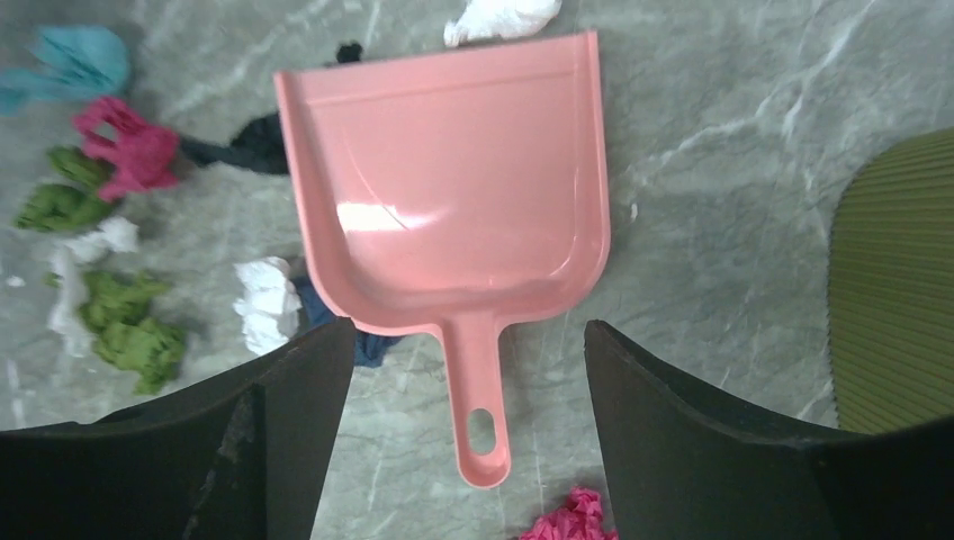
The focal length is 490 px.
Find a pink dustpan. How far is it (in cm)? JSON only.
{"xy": [443, 191], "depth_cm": 24.2}
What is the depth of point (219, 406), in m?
0.080
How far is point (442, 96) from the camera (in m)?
0.229
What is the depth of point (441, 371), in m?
0.261
